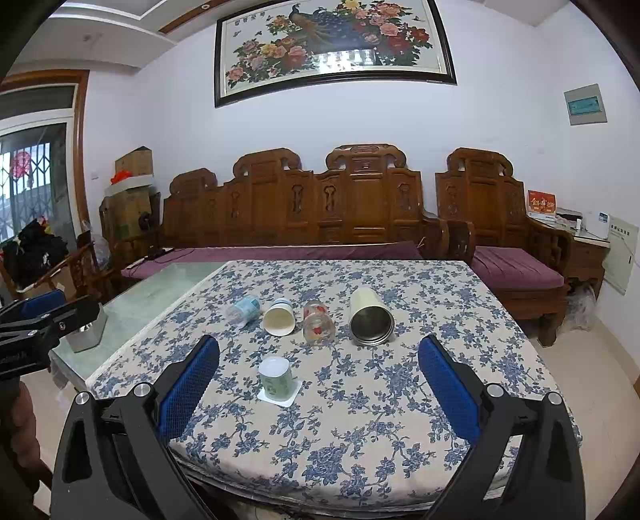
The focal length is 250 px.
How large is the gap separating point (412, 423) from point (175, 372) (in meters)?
0.34

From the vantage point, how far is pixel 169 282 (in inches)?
34.99

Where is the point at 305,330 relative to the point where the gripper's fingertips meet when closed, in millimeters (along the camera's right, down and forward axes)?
(-29, 88, 366)

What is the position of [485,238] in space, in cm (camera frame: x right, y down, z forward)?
(109.5, -20.7, 134.6)

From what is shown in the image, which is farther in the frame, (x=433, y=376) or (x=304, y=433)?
(x=304, y=433)

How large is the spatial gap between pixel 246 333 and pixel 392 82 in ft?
5.64

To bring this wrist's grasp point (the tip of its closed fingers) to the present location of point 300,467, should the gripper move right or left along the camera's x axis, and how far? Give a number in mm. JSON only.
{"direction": "left", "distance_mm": 25}

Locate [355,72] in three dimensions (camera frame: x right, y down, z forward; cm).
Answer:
(25.3, -135.7, 127.7)

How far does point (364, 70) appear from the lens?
1.26 m

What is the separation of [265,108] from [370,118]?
76.3 cm

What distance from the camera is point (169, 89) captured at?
5.073 feet

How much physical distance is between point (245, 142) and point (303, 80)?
2.101 ft

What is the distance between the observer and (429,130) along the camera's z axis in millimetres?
1323

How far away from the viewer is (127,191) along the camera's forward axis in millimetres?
1556

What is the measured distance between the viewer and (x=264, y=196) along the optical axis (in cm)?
166.1

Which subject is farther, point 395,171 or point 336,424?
point 395,171

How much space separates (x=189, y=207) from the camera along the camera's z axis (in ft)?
5.98

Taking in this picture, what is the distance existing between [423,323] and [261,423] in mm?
409

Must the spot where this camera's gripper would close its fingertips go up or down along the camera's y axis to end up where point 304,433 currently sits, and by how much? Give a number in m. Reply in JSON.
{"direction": "down", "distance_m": 0.199}

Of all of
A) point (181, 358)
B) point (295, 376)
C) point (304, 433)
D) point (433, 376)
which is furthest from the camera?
point (181, 358)

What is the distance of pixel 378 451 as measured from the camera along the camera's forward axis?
0.847ft

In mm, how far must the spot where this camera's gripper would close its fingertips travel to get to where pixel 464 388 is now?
79

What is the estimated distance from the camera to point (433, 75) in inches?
45.46

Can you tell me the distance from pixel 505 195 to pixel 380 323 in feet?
4.94

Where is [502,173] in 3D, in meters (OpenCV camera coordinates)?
(1.269, -0.668, 1.254)

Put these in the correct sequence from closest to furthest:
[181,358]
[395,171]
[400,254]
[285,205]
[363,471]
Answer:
[363,471] → [181,358] → [400,254] → [395,171] → [285,205]
